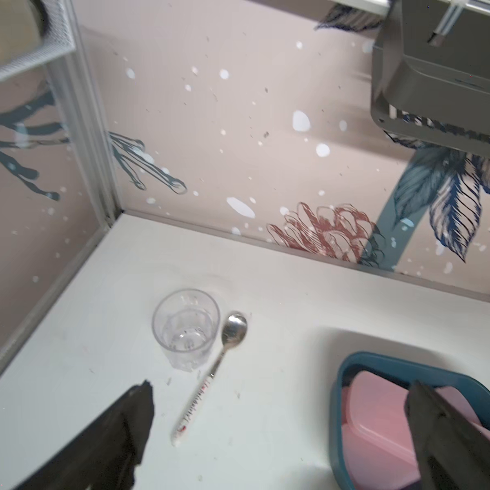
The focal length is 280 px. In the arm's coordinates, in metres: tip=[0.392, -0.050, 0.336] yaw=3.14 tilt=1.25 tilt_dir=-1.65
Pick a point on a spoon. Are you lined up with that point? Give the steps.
Spoon: pixel (214, 368)
Where the gripper would land if lowered vertically: (223, 487)
Offset right in the picture ~ -0.029 m
Offset up in the picture ~ 0.124 m
Picture right, in the arm's axes = (cos(yaw), sin(yaw)) = (cos(3.14), sin(3.14)) = (-1.000, 0.002)
Picture up, in the arm's axes = (-sin(yaw), cos(yaw)) = (-0.002, -1.000)
Move = offset right * picture right + offset up * picture up = -0.029 * (-1.000, 0.002) + 0.124 * (-0.002, -1.000) = (0.029, -0.124) m
Target = tip + move = (0.392, -0.050) + (0.029, -0.124) = (0.421, -0.174) m
Distance to move = sqrt(0.029**2 + (-0.124)**2) = 0.127 m
Lined up (within 0.02 m)? 0.127 >= 0.02, so no
